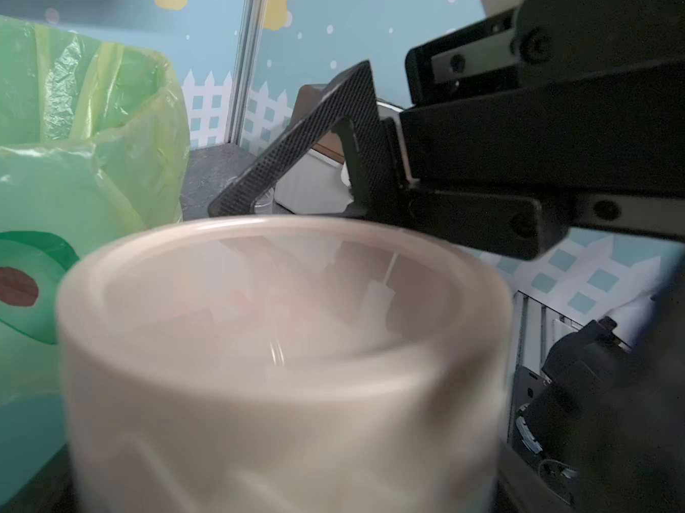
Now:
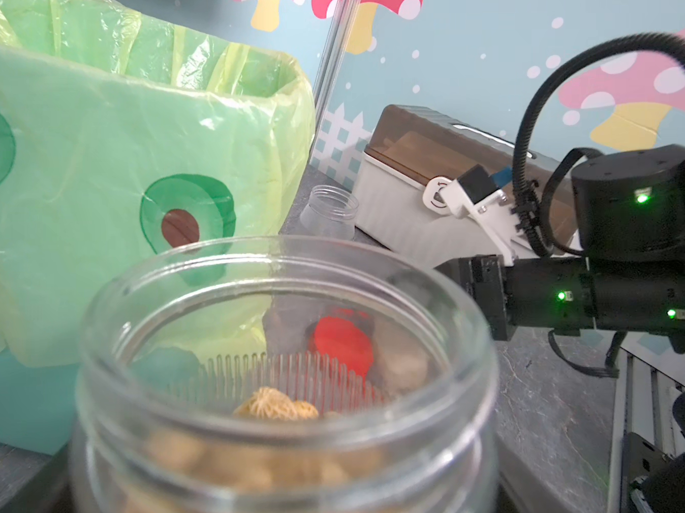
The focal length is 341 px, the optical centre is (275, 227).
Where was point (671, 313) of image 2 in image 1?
moved
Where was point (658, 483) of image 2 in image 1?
[535, 409]
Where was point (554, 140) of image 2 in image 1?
hidden
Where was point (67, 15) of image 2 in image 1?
out of view
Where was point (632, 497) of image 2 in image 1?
[517, 423]
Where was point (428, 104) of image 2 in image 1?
hidden
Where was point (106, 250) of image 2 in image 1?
out of view
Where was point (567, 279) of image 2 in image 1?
moved
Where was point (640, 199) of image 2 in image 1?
moved
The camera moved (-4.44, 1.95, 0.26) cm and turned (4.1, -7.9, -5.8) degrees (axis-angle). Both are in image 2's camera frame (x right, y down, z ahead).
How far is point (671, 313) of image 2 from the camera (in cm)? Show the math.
Match in image 1: it moved, so can't triangulate
Estimated depth ≈ 23.1 cm
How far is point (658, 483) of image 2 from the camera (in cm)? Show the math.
Match in image 1: (535, 409)
Lens distortion: small, but non-square pixels can throw off triangulation
Estimated depth ≈ 32.2 cm
